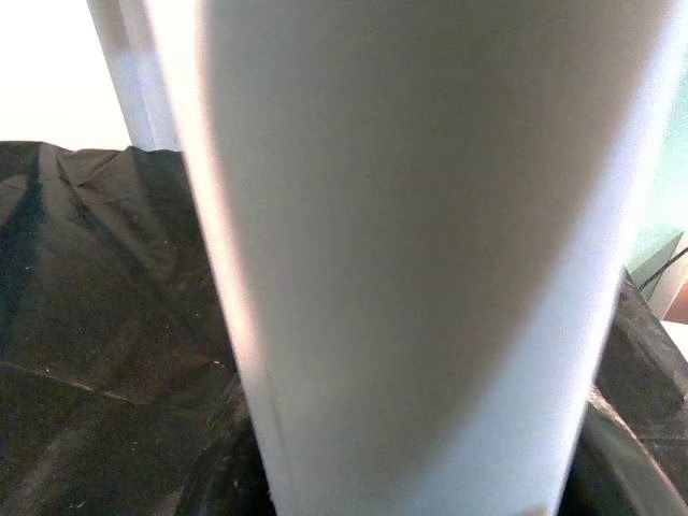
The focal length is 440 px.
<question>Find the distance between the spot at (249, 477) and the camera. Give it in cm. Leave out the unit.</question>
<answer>6</answer>
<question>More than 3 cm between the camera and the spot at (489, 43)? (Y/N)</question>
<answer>Y</answer>
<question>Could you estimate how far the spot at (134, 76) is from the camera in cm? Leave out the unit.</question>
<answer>54</answer>
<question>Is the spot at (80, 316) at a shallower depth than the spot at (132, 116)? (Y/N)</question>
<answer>Y</answer>
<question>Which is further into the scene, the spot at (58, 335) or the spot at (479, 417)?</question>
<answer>spot at (58, 335)</answer>
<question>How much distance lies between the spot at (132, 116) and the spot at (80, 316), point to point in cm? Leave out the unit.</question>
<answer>34</answer>
